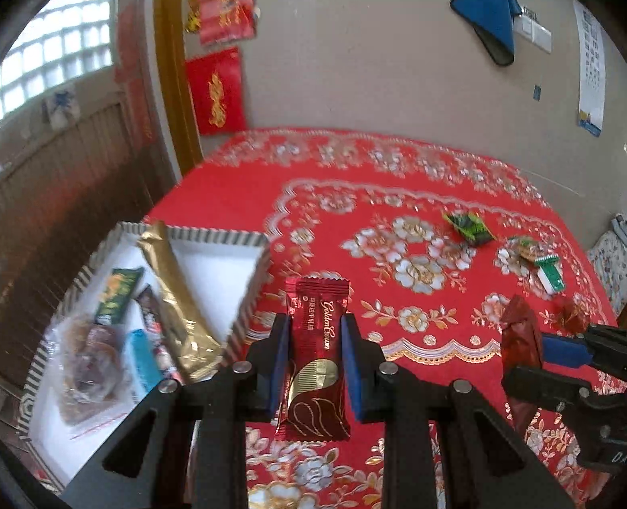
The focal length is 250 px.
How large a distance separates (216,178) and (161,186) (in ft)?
1.10

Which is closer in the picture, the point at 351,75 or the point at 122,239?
the point at 122,239

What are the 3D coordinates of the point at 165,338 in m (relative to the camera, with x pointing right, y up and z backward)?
(-0.129, -0.072, -0.178)

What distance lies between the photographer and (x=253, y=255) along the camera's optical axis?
250mm

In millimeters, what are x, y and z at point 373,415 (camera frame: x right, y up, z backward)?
(19, -50, -64)

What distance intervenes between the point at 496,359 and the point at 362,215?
0.24 m

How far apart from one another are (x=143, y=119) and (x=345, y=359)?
0.70 m

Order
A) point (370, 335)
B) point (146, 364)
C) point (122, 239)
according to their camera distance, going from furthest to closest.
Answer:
point (122, 239) > point (370, 335) > point (146, 364)

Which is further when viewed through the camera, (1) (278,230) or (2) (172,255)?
(1) (278,230)

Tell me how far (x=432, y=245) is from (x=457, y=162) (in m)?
0.35

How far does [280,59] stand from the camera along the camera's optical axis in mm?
478

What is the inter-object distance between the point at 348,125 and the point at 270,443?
0.67 m

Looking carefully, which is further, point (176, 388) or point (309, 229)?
point (309, 229)

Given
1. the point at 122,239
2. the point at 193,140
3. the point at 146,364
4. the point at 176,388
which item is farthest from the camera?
the point at 193,140

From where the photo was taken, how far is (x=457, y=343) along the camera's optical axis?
7.42 inches

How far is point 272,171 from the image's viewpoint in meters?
0.41

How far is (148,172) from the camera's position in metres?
0.53

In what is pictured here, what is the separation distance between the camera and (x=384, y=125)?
57.1cm

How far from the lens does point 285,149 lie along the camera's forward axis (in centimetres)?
48.7

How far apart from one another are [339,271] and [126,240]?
0.29 meters

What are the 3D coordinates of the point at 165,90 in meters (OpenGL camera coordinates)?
(-0.397, 0.444, -0.462)

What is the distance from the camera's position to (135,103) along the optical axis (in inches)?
15.99

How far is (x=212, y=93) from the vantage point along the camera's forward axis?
1.798 ft
